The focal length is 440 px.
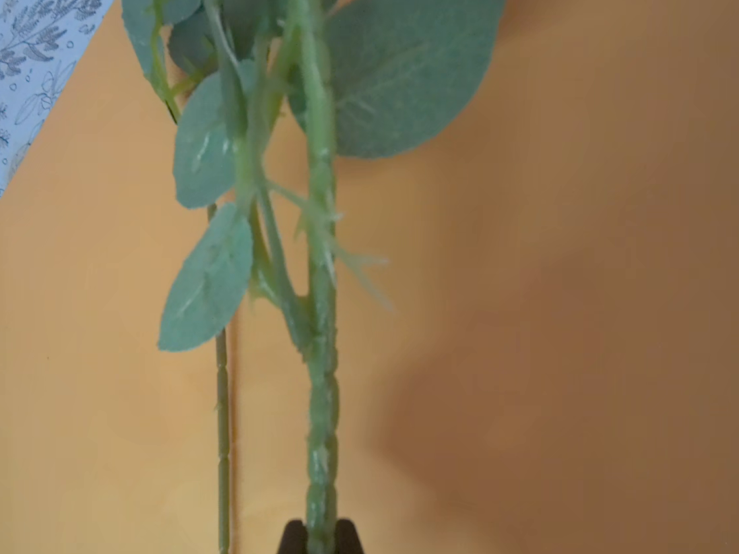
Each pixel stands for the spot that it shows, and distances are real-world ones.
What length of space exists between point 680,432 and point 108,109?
21.2 centimetres

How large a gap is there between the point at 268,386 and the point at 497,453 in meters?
0.06

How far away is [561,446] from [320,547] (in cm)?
5.5

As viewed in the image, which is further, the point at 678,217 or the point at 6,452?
the point at 6,452

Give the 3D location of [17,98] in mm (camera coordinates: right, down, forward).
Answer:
(-179, -85, 211)

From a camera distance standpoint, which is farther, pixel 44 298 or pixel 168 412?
pixel 44 298

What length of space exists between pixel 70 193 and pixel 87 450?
102 millimetres

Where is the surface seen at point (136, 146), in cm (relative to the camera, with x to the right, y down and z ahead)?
(-9.2, -4.8, 16.8)

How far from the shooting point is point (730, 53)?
0.10m

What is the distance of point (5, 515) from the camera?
0.17 metres

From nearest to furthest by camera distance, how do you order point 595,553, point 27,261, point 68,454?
point 595,553 < point 68,454 < point 27,261

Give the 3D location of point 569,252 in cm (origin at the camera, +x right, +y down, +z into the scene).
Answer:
(4.3, -0.5, 10.3)

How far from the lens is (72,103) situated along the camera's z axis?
18.9 centimetres

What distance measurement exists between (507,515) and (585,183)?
0.232ft

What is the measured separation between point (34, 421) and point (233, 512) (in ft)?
0.36

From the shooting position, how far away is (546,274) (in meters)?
0.10

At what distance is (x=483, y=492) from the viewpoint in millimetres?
103

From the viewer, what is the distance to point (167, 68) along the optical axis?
0.14m

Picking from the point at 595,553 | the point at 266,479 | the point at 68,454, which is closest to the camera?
the point at 595,553

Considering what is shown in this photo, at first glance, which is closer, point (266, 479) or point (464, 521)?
point (464, 521)

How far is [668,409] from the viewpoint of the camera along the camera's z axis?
93mm

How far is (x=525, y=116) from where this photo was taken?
0.364ft

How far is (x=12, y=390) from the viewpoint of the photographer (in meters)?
0.18
